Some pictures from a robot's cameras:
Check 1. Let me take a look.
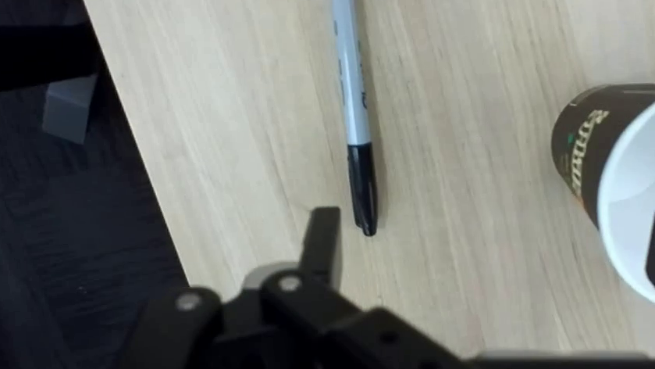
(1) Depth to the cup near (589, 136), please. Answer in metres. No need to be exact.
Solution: 0.23
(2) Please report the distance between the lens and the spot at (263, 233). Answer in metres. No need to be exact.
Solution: 0.32
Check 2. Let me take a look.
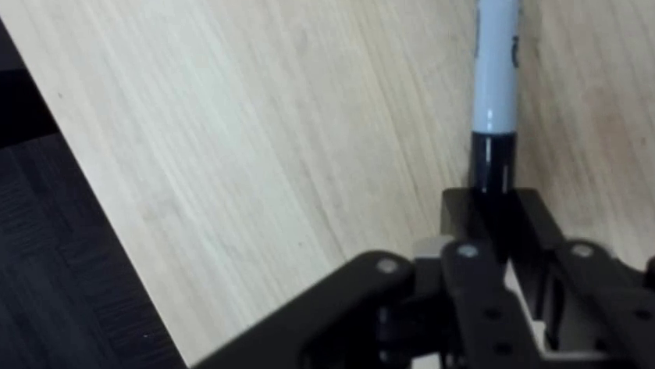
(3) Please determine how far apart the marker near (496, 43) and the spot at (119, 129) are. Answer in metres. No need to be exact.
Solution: 0.12
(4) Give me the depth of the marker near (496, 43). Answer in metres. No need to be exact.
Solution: 0.15
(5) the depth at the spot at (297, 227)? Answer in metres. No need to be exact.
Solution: 0.19
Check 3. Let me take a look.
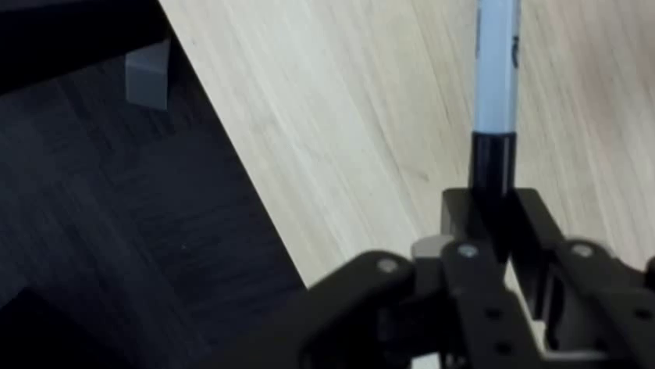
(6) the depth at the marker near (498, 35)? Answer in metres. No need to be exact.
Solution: 0.15
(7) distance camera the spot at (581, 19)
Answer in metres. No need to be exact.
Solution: 0.22
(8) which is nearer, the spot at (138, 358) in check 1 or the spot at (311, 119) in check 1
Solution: spot at (138, 358) in check 1
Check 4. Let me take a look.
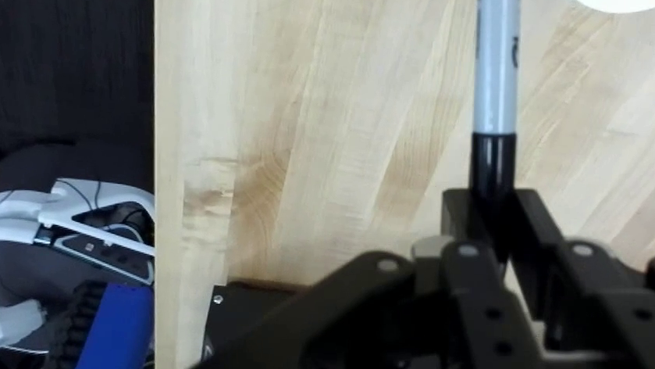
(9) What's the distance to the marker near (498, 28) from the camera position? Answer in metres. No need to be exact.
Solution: 0.16
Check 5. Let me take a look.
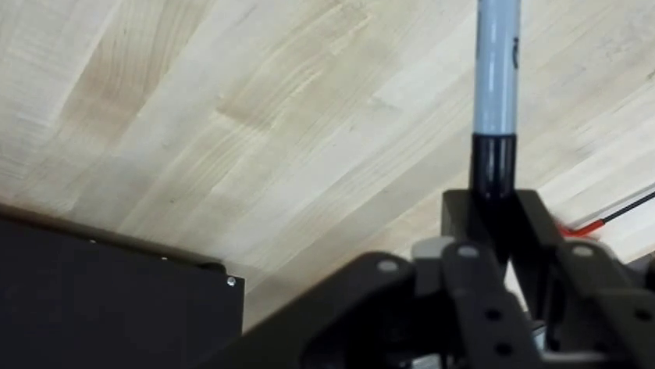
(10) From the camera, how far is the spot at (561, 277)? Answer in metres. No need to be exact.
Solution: 0.12
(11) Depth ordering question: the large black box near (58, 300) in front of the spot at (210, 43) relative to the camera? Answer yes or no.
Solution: no
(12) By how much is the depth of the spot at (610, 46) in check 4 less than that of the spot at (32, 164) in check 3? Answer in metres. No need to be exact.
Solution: 0.92
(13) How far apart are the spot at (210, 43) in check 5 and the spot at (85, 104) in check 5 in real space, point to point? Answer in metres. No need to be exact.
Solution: 0.11
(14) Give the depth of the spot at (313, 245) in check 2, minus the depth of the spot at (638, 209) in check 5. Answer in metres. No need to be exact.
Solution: -0.37
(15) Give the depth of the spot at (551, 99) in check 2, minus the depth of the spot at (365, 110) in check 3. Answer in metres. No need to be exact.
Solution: -0.09
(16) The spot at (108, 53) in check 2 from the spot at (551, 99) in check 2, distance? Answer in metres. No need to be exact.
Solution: 0.13
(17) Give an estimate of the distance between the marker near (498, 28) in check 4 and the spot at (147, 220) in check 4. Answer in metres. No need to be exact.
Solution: 1.57
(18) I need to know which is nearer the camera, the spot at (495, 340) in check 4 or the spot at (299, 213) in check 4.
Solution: spot at (495, 340) in check 4
